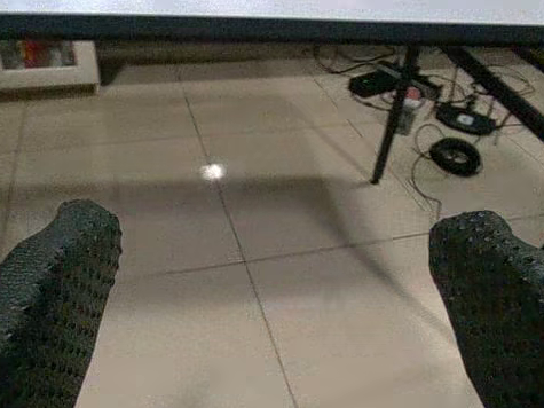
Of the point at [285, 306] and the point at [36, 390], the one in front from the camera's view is the point at [36, 390].
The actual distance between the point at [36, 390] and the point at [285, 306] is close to 967 mm.
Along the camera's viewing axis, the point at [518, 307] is 76 mm out.
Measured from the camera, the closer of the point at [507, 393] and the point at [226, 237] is the point at [507, 393].
